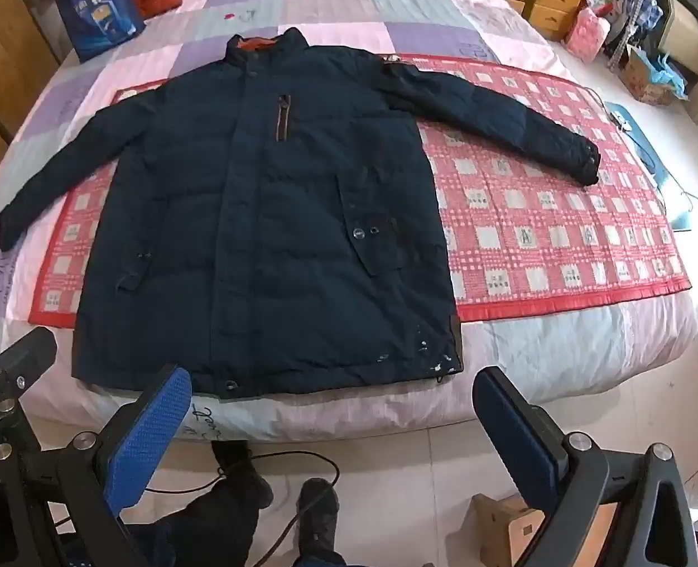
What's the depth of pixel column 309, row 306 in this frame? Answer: ~443 millimeters.
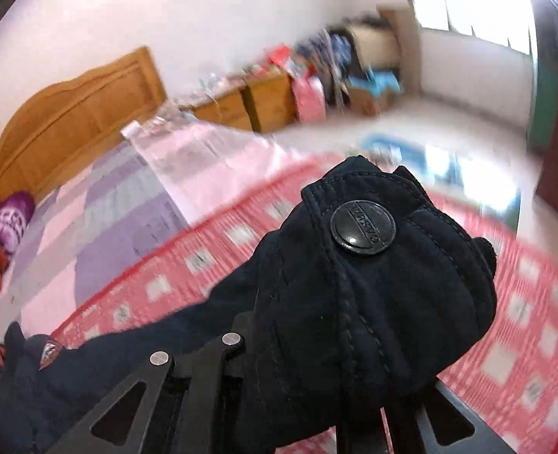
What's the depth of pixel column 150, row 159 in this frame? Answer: ~774 millimeters.
